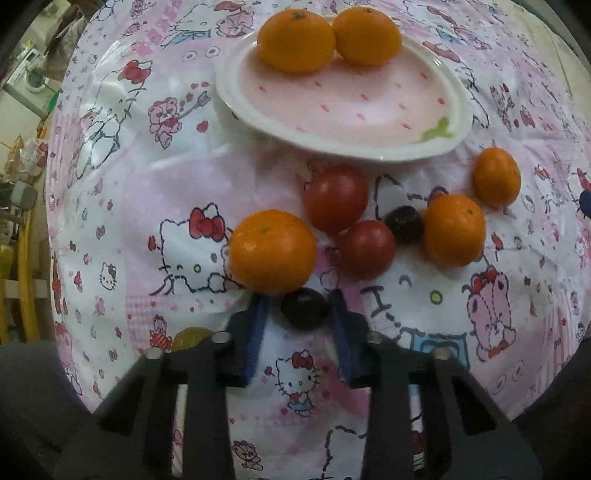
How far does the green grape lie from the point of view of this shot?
4.0 in
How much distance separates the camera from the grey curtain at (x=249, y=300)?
no grey curtain visible
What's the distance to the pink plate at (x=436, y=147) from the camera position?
4.3 in
